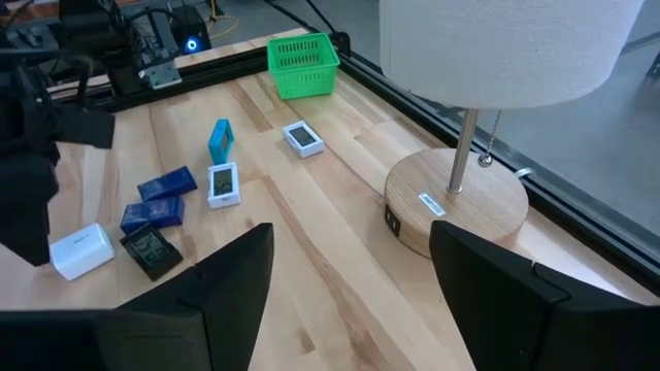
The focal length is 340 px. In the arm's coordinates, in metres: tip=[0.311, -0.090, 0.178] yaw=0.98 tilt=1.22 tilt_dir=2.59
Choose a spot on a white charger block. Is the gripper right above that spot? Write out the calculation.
White charger block: at (80, 251)
Where the gripper would land: below the image
Gap right in the image ≈ -0.268 m
Gap up in the image ≈ 0.128 m
Image right, in the arm's axes = (cos(yaw), sin(yaw)) = (cos(0.98), sin(0.98)) = (0.557, 0.830)
Image up, in the arm's axes = (-sin(yaw), cos(yaw)) = (-0.830, 0.557)
Move = gap right × image right + gap up × image up = -0.268 × (0.557, 0.830) + 0.128 × (-0.830, 0.557) = (-0.256, -0.151) m
New position = tip + move = (0.311, -0.090) + (-0.256, -0.151) = (0.055, -0.241) m
Distance to move = √((-0.256)² + (-0.151)²) = 0.297 m
Lined up (within 0.02 m)? 0.297 ≥ 0.02, so no
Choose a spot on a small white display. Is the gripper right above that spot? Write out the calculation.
Small white display: at (303, 139)
Where the gripper would land: below the image
Gap right in the image ≈ -0.063 m
Gap up in the image ≈ 0.315 m
Image right, in the arm's axes = (cos(yaw), sin(yaw)) = (cos(0.98), sin(0.98)) = (0.557, 0.830)
Image up, in the arm's axes = (-sin(yaw), cos(yaw)) = (-0.830, 0.557)
Move = gap right × image right + gap up × image up = -0.063 × (0.557, 0.830) + 0.315 × (-0.830, 0.557) = (-0.297, 0.123) m
New position = tip + move = (0.311, -0.090) + (-0.297, 0.123) = (0.014, 0.033) m
Distance to move = √((-0.297)² + 0.123²) = 0.321 m
Lined up (within 0.02 m)? 0.321 ≥ 0.02, so no
